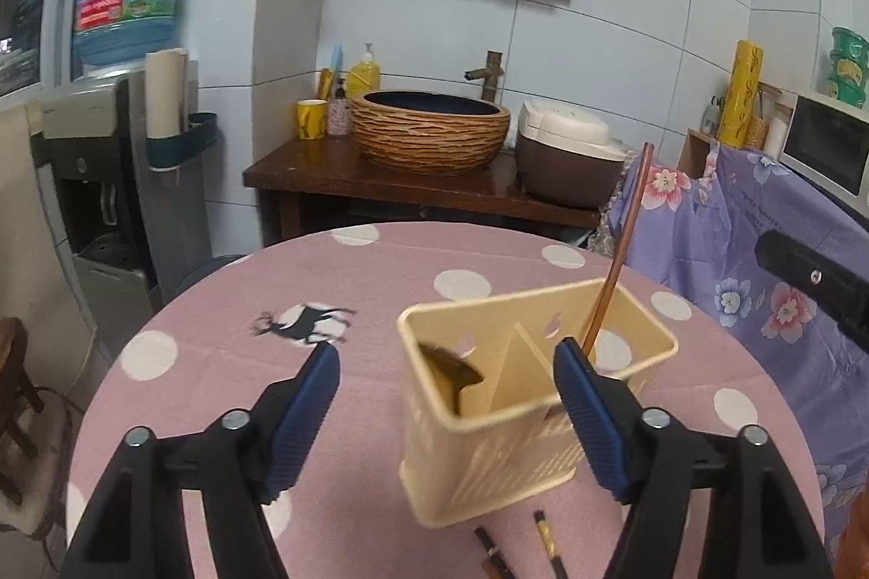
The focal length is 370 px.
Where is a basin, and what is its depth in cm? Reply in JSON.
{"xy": [406, 131], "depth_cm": 72.7}
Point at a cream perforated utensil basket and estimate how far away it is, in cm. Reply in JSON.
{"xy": [511, 444], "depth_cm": 15.5}
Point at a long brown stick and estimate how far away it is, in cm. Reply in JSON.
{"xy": [646, 150], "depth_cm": 22.5}
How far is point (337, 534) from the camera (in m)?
0.192
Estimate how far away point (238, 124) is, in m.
0.739
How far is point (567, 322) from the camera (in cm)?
22.9
